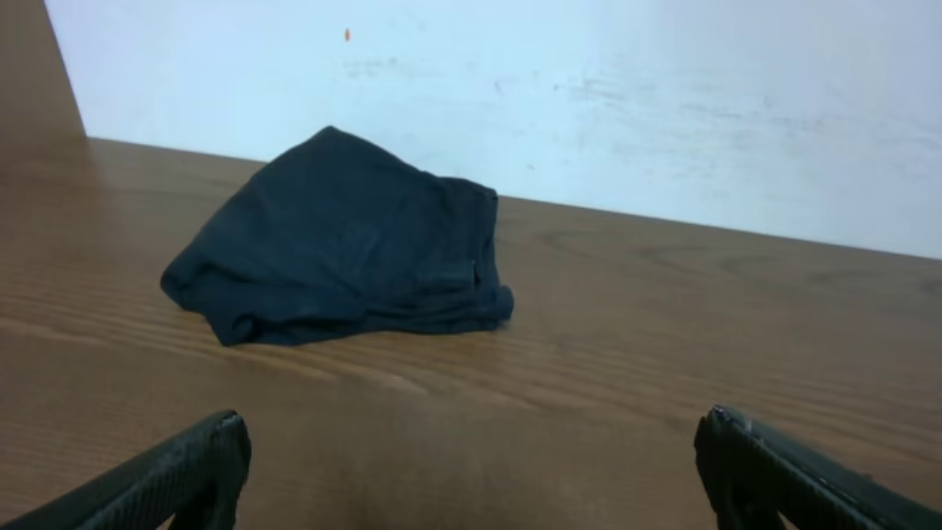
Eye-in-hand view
How far in front of the end effector tip, along its axis, is the navy garment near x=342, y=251 in centimeters? Digits only. Answer: 29.7
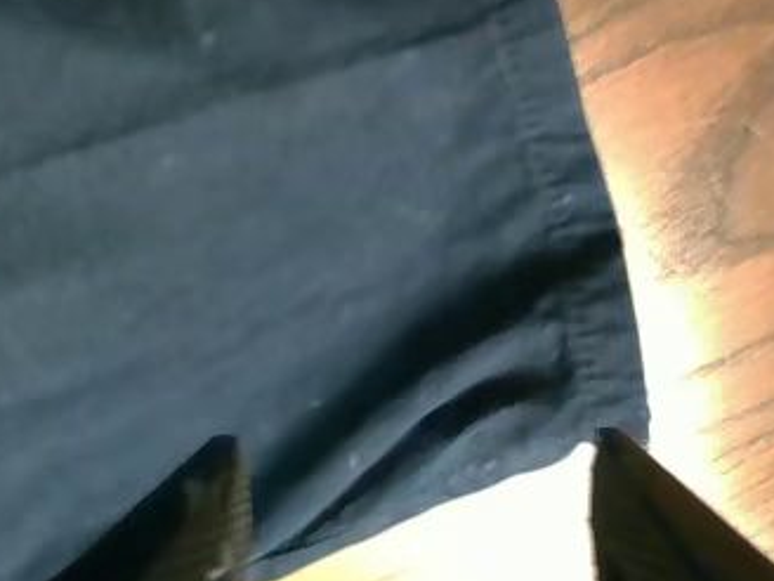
How far in front of the end effector tip, along its axis, is the navy garment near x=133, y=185 in centimeters? Digits only. Answer: 7.2
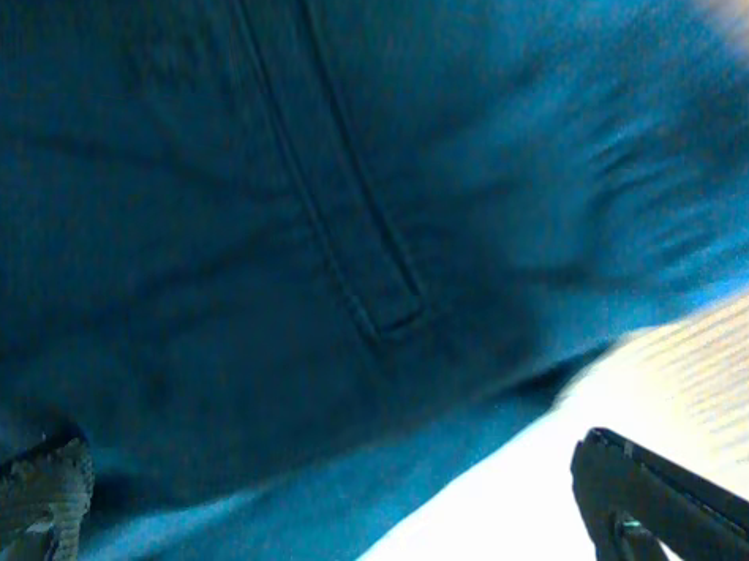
How far in front of the end effector tip, along its axis, is the navy garment near x=237, y=222 in centimeters? Digits only. Answer: 7.2
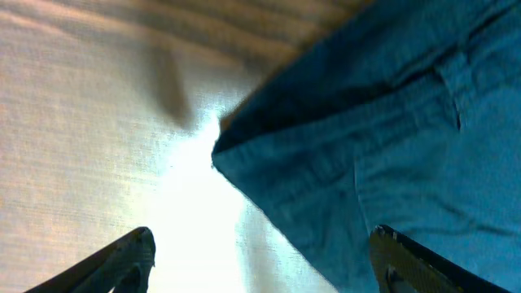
How far in front of the end effector tip, along its axis, is the navy garment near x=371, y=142 in centimeters? Digits only. Answer: 5.9
